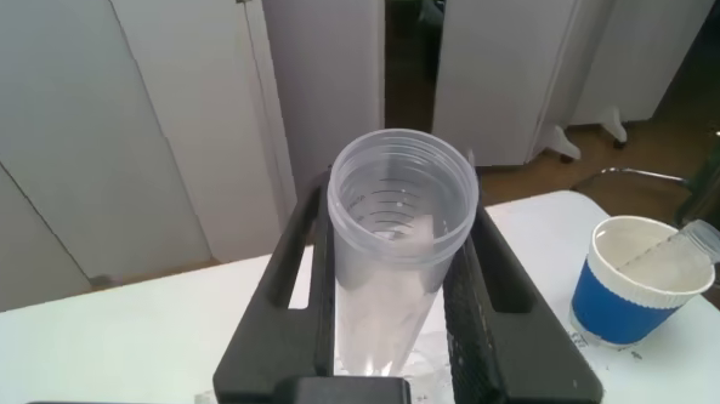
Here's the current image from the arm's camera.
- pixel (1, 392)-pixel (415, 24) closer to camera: pixel (1, 392)
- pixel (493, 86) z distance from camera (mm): 1361
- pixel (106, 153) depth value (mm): 1017
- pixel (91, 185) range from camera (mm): 1066
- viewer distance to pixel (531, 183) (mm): 1558
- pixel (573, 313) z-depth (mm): 347
